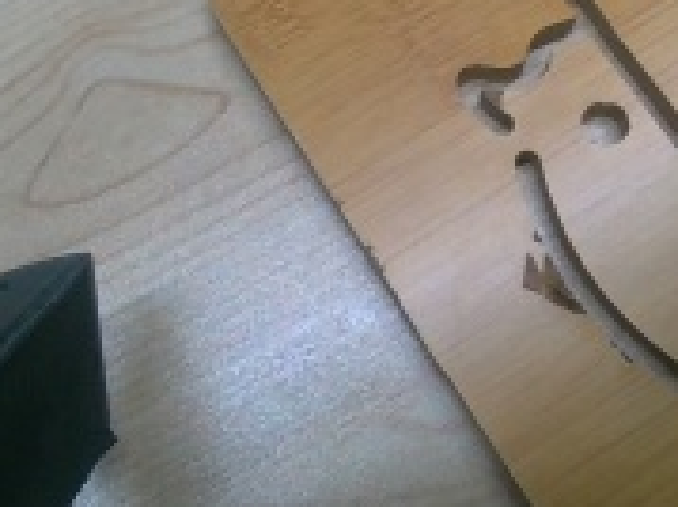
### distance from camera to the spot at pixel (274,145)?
4.4in

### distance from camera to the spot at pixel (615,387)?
3.9in

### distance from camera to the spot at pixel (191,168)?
4.4in

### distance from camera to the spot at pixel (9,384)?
2.8in

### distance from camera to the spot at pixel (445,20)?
4.5in

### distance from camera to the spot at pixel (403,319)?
4.2in

